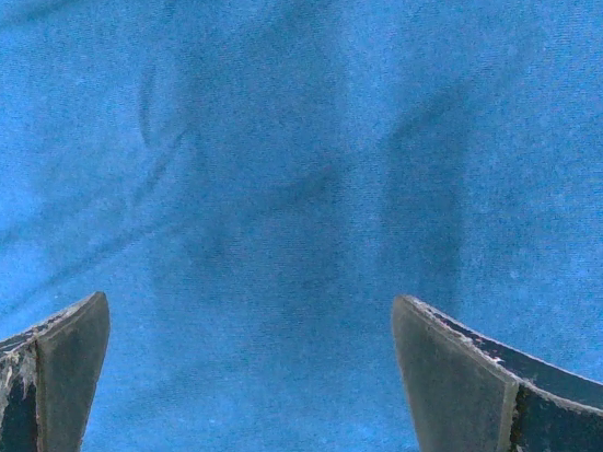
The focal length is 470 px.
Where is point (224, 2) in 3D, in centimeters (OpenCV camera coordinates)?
(-2.6, -7.6, 16.1)

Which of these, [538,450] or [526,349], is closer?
[538,450]

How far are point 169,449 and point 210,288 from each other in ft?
0.237

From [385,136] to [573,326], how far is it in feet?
0.293

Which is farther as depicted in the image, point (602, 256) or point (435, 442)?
point (602, 256)

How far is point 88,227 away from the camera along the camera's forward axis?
0.177 metres

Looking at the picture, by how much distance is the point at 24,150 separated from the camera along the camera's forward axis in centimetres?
17.6

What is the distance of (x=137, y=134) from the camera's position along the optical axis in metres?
0.170

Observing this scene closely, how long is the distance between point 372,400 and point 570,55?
0.429ft

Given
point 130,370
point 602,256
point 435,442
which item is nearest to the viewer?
point 435,442

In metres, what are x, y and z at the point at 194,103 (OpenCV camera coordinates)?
(-0.038, -0.043, 0.167)

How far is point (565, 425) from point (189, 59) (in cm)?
15.0

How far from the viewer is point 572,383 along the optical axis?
0.085 metres

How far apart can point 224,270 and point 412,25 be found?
0.104 m

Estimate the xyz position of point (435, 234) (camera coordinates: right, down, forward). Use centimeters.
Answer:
(4.5, 0.3, 16.4)

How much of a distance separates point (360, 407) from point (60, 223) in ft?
0.443

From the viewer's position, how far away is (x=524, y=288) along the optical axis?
0.163 metres

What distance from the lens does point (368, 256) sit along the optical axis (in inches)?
6.59

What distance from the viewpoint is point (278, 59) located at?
0.530 ft

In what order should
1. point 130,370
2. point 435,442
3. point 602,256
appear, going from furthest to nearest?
point 130,370 > point 602,256 > point 435,442

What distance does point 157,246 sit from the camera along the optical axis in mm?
175

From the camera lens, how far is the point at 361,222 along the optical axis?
16.6 cm
